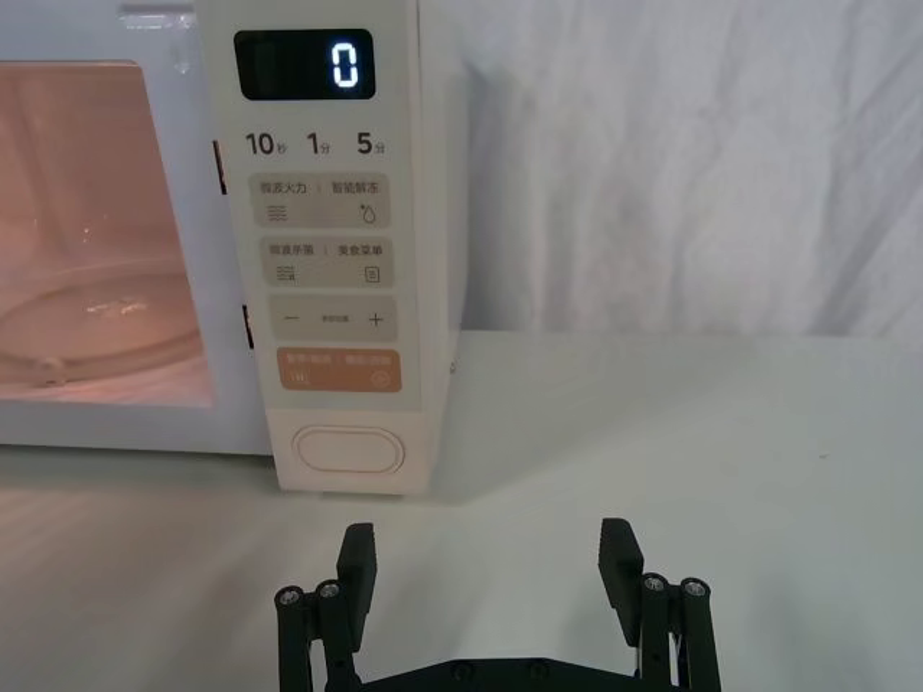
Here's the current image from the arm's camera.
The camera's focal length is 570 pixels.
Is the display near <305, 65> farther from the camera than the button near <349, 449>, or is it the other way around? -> button
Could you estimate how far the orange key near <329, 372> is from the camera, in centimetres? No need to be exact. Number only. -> 27
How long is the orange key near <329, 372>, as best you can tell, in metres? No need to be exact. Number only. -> 0.06
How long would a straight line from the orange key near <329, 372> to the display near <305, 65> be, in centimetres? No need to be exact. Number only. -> 13
